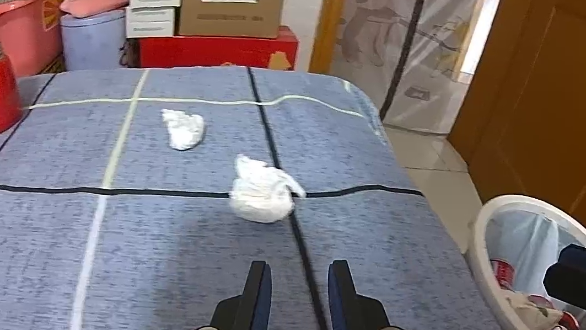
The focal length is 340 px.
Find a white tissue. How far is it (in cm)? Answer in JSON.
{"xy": [262, 190], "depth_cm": 24.6}
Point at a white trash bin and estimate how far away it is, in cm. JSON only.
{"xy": [525, 233], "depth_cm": 36.4}
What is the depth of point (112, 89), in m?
0.386
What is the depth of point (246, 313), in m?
0.088
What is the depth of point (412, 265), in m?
0.246
